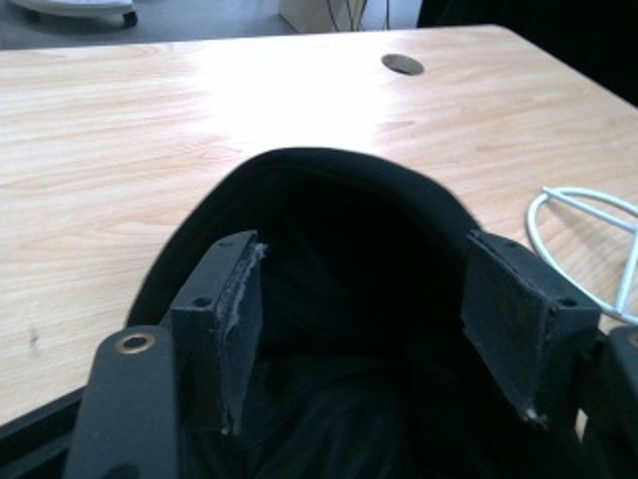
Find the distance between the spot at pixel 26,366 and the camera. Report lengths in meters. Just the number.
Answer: 0.193
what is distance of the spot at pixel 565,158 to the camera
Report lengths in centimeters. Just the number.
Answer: 40.0
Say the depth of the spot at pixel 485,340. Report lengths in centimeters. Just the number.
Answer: 9.3
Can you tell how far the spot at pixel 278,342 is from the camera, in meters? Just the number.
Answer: 0.206
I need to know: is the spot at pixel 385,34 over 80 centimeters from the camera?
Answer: No
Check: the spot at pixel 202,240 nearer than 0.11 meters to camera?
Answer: No
